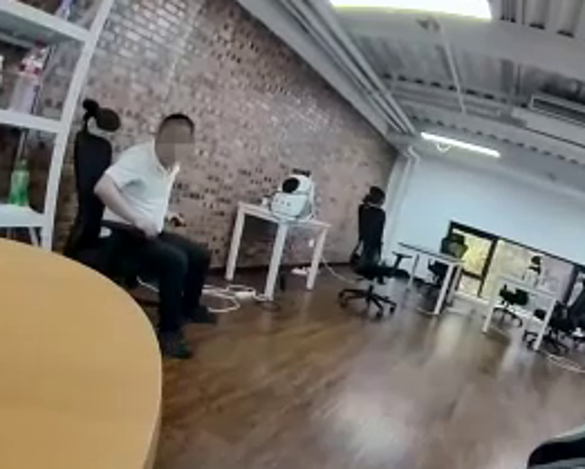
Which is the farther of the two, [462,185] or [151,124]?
[462,185]

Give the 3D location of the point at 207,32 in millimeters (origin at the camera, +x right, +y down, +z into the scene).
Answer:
(-764, -1598, 2773)

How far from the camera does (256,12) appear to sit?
9.922ft

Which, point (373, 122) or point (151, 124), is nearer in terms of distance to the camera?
point (151, 124)

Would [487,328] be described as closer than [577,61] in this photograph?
No

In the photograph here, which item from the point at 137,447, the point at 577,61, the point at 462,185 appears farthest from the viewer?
the point at 462,185

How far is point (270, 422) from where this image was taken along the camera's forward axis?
1384 mm

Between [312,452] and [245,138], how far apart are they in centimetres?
292.1

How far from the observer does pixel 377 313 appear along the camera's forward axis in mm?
3458

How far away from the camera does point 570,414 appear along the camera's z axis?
5.346 ft

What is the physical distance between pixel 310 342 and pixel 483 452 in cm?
140.4

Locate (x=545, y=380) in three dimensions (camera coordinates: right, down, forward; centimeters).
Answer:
(219.5, 128.6, 222.8)

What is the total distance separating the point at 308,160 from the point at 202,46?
1946 millimetres

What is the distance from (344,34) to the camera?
10.625 ft

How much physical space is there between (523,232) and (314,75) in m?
3.675

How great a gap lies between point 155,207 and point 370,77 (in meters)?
3.082

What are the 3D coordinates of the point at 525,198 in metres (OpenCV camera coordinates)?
(3.438, -0.709, 4.365)

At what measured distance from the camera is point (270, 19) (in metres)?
3.156

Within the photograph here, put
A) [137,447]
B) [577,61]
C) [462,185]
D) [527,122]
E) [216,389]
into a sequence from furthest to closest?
[462,185], [527,122], [577,61], [216,389], [137,447]

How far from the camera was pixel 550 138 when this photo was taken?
342.0 centimetres

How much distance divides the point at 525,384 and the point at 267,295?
2418 mm

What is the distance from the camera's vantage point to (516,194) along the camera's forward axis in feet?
14.628

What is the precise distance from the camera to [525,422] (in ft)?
4.965
